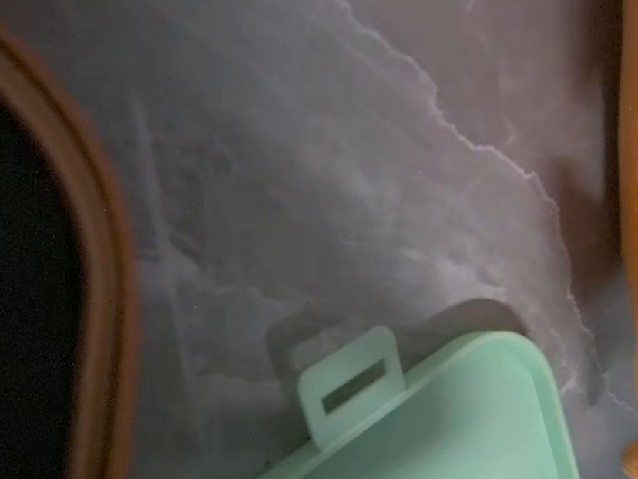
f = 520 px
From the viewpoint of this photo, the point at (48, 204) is 6.4 centimetres away.
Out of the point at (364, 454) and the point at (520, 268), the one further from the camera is the point at (520, 268).
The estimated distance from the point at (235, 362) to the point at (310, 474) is 2.6 centimetres.
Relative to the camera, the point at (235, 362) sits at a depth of 8.9 centimetres.
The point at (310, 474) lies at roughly 9.5 centimetres from the camera.
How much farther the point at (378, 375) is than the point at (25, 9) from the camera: 2.8 centimetres.
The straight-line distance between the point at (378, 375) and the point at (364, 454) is 1.5 centimetres.
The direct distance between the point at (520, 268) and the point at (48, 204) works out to 9.6 centimetres.
